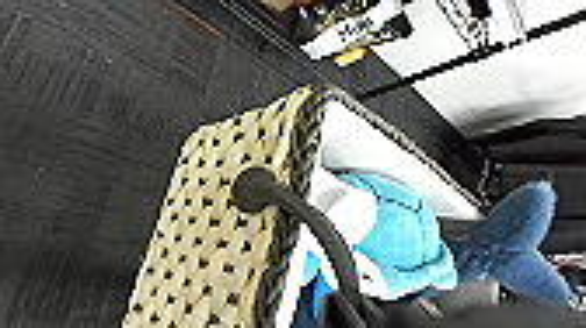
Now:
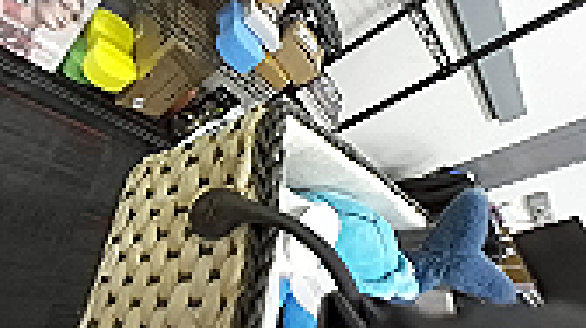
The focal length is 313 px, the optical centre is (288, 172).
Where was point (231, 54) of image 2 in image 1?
out of view
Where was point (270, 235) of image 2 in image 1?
moved
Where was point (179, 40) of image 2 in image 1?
out of view
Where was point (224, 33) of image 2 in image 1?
out of view
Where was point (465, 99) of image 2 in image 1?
out of view
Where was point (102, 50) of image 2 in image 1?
out of view
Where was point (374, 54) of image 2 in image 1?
out of view
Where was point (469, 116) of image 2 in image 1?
out of view
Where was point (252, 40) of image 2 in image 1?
out of view
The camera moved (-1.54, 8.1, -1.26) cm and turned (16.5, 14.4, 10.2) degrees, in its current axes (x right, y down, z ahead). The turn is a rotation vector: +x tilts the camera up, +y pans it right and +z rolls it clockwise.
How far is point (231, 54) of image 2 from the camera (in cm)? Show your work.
In image 1: out of view, so can't triangulate
Depth ≈ 86.7 cm
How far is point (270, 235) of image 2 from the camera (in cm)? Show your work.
In image 1: it moved, so can't triangulate
Depth ≈ 15.7 cm
